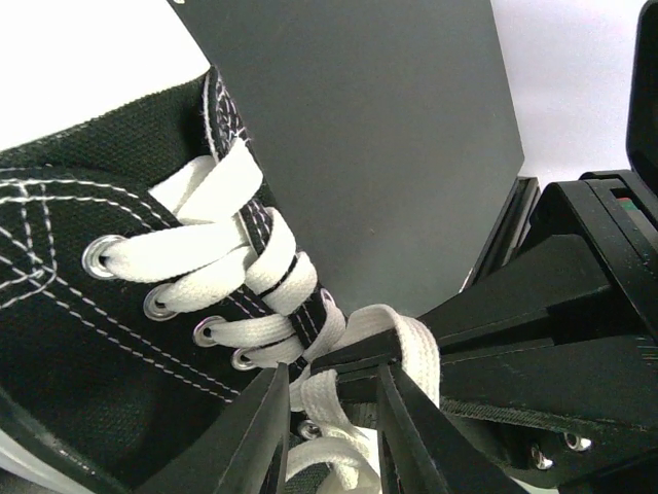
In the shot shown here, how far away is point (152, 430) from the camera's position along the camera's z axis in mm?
92

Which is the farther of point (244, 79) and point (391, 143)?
point (391, 143)

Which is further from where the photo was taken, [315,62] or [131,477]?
[315,62]

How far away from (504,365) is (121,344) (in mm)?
84

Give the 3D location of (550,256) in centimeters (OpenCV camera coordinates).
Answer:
(5.6, 0.2, 10.2)

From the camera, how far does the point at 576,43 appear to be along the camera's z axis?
0.502m

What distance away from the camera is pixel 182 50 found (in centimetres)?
9.1

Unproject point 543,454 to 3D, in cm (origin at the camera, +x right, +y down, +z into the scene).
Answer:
(5.6, 5.4, 10.5)

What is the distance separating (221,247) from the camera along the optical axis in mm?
90

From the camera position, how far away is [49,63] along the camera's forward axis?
70 mm

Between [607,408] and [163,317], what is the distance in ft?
0.307

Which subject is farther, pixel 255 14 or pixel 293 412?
pixel 255 14

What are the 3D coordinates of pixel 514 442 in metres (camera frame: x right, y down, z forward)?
(0.053, 0.055, 0.115)

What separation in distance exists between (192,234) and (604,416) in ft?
0.294

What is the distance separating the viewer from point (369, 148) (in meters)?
0.236

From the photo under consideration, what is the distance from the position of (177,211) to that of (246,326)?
0.033 meters

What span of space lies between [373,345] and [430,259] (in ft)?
0.654

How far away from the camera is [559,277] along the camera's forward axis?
98 mm

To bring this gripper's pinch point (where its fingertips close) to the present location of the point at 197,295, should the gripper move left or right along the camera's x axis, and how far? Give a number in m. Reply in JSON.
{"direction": "left", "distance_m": 0.030}

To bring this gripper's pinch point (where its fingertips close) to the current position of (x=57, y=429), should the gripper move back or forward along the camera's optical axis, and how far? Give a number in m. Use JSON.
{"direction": "back", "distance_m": 0.018}

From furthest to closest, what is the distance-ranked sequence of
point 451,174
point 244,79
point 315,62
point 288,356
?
point 451,174, point 315,62, point 244,79, point 288,356

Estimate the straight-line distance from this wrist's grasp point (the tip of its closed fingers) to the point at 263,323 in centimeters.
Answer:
2.3

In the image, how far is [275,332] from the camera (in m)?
0.103

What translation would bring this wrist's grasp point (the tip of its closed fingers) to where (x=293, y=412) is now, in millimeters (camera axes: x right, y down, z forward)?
(-11, 12, 18)

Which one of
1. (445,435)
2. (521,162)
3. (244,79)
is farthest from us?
(521,162)

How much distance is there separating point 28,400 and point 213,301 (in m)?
0.038

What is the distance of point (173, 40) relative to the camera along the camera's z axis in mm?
90
